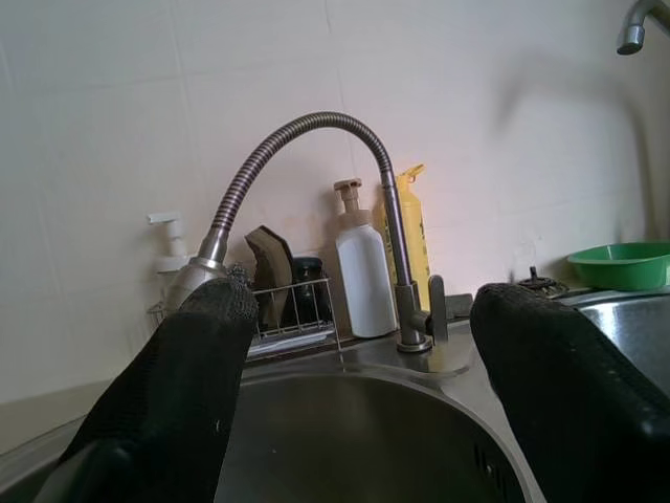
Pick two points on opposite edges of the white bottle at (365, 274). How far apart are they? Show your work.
Real size ≈ 18.4 cm
Opposite edges: (348, 179), (376, 335)
Size in the image = √((376 - 348)² + (335 - 179)²) = 158 px
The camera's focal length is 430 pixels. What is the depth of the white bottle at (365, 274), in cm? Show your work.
Depth = focal length × real size / size in the image = 430 × 18.4 / 158 = 50.1 cm
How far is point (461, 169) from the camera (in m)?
0.568
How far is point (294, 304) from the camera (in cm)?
48.1
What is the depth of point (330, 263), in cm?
52.9
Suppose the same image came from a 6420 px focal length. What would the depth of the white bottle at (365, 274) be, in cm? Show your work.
Depth = focal length × real size / size in the image = 6420 × 18.4 / 158 = 747.6 cm
